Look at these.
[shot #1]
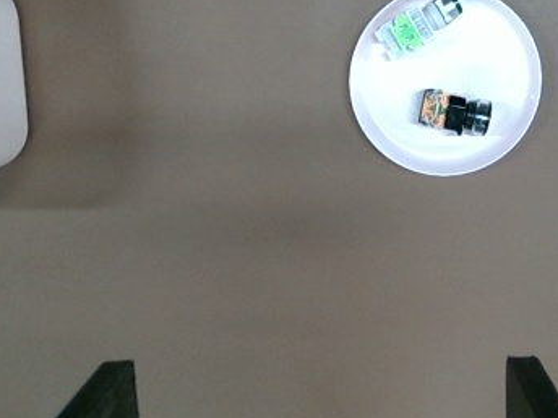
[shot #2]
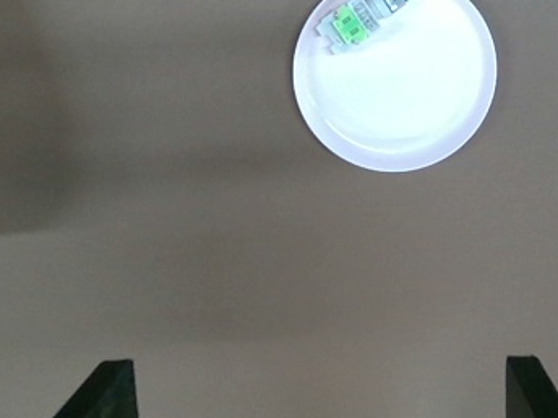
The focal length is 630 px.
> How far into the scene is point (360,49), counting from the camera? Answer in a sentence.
Along the camera's viewing axis, point (360,49) is 0.56 m out.
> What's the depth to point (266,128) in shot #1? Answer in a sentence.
Seen from the camera, point (266,128) in shot #1 lies at a depth of 0.64 m.
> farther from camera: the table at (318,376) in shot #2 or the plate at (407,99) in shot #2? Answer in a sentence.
Of the two, the table at (318,376) in shot #2 and the plate at (407,99) in shot #2, the farther is the table.
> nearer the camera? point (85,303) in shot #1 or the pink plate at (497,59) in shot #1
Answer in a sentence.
Of the pink plate at (497,59) in shot #1 and point (85,303) in shot #1, the one nearer the lens is the pink plate at (497,59) in shot #1.
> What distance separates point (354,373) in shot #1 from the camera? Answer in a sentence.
From the lens, point (354,373) in shot #1 is about 0.69 m away.
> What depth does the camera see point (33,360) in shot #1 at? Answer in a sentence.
Point (33,360) in shot #1 lies at roughly 0.76 m from the camera.
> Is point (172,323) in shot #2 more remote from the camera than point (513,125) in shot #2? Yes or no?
yes
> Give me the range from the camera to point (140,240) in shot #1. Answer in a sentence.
The camera depth at point (140,240) in shot #1 is 0.70 m.
